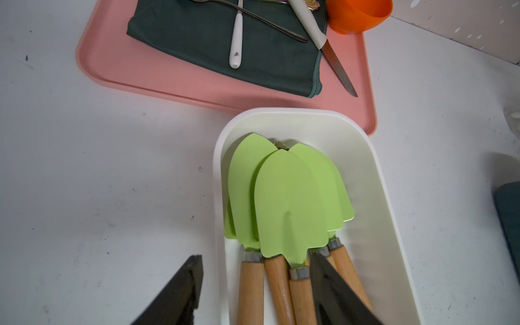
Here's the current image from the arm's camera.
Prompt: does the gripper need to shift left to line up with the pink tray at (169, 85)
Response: Yes.

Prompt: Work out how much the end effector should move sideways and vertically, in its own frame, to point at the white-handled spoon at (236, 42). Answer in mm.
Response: The alignment correction needed for the white-handled spoon at (236, 42) in the gripper's own frame is 27 millimetres to the left and 107 millimetres up.

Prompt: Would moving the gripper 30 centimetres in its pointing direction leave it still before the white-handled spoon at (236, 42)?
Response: No.

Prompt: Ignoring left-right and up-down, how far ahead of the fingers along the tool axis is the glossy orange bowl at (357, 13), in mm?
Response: About 264 millimetres, forward only.

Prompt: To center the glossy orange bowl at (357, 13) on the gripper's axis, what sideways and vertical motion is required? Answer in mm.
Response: In the gripper's own frame, pointing the fingers straight at the glossy orange bowl at (357, 13) calls for a shift of 147 millimetres to the right and 145 millimetres up.

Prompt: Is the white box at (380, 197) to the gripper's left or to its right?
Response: The answer is right.

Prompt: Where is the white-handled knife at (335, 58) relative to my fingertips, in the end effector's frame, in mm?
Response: It's 127 millimetres to the right, 90 millimetres up and 270 millimetres forward.

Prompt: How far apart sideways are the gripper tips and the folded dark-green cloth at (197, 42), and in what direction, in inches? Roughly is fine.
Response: Should be 3 inches to the left.

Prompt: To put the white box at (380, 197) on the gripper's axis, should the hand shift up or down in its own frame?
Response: In the end effector's frame, the vertical direction toward the white box at (380, 197) is down.

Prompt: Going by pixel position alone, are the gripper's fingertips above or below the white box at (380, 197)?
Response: In the image, the gripper's fingertips are below the white box at (380, 197).

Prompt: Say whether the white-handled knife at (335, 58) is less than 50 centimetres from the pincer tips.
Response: Yes.

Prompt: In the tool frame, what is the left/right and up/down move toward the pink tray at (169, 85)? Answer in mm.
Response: To center the pink tray at (169, 85) on the tool axis, the gripper moves 102 millimetres to the left and 64 millimetres up.

